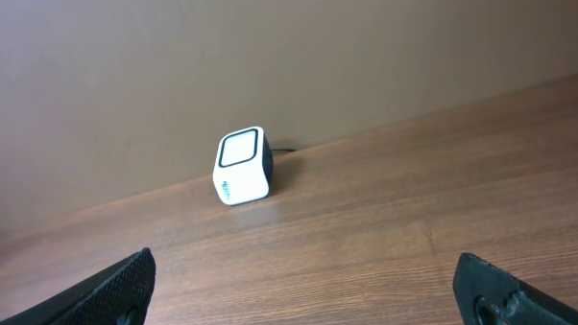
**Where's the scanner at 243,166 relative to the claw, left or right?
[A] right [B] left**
B

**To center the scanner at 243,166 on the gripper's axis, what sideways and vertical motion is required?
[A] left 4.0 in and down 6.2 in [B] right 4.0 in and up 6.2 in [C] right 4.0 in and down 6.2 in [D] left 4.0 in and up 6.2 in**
A

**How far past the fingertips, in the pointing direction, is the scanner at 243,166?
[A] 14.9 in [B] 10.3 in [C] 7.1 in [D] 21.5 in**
A

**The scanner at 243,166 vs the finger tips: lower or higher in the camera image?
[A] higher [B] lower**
A

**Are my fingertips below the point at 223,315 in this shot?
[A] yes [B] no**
B

